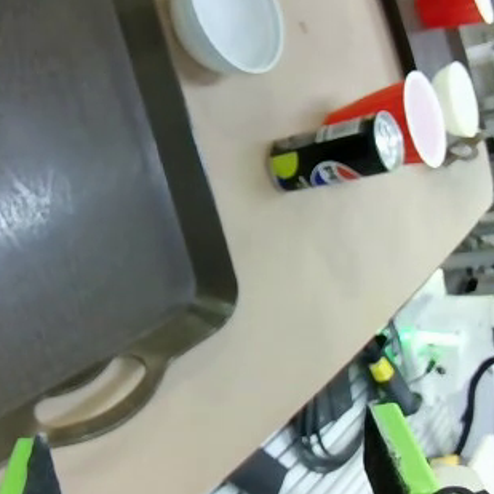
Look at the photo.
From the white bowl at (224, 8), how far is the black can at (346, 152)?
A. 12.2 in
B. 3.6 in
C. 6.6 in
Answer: C
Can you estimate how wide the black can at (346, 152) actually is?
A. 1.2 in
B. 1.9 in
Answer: B
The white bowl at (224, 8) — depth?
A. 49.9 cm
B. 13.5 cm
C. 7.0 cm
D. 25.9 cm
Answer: A
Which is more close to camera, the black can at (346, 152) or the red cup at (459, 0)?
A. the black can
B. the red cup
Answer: A
